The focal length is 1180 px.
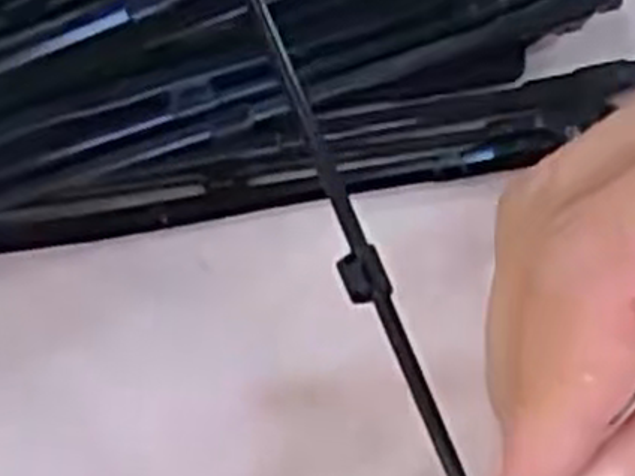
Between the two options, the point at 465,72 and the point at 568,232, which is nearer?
the point at 568,232

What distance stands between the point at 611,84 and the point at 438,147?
0.128 ft

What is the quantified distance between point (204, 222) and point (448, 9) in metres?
0.069

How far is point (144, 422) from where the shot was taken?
24.1cm

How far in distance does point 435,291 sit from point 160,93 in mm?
70

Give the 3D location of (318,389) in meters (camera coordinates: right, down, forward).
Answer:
(0.000, 0.030, 0.235)

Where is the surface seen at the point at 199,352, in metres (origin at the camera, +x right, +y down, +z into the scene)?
(-0.024, 0.023, 0.243)

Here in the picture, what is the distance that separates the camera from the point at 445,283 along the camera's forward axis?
236 mm

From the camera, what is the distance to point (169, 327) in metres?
0.246

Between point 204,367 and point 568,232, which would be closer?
point 568,232

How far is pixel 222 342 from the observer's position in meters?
0.243

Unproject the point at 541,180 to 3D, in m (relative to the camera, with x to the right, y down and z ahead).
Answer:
(0.034, -0.009, 0.176)

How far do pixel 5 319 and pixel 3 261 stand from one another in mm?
13

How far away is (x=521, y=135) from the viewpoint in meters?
0.245

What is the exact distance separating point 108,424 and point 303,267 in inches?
1.97

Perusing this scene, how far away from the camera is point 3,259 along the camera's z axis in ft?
0.846

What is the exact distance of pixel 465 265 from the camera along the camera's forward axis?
23.8 cm

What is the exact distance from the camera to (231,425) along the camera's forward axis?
237mm

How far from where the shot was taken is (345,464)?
0.752ft

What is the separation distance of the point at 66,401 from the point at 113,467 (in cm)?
1.7
